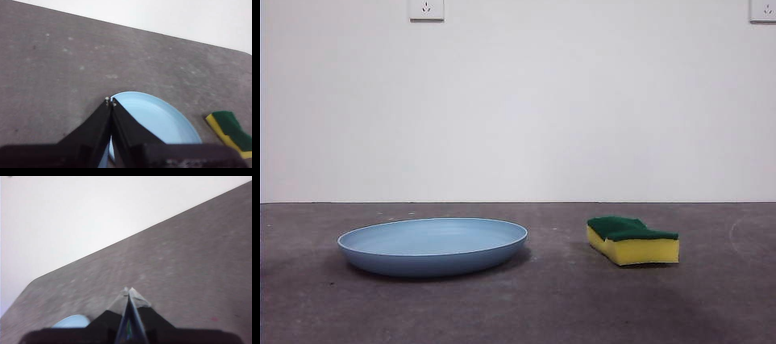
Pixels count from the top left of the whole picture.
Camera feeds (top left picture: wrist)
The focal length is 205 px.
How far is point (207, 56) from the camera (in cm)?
86.2
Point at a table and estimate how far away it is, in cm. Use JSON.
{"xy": [43, 58], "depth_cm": 48.5}
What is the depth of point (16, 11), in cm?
64.0
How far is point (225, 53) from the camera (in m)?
0.98
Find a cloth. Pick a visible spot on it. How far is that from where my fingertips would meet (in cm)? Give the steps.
Where the fingertips would meet: at (110, 104), depth: about 13.3 cm
Cloth: at (230, 131), depth: about 44.8 cm
Forward = object depth - fingertip depth = 44.8 - 13.3 = 31.5 cm
Right of the fingertips: about 26.0 cm
Down from the fingertips: about 12.1 cm
Distance = sqrt(forward^2 + right^2 + down^2) = sqrt(31.5^2 + 26.0^2 + 12.1^2) = 42.6 cm
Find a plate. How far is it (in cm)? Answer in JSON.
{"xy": [157, 120], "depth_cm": 43.4}
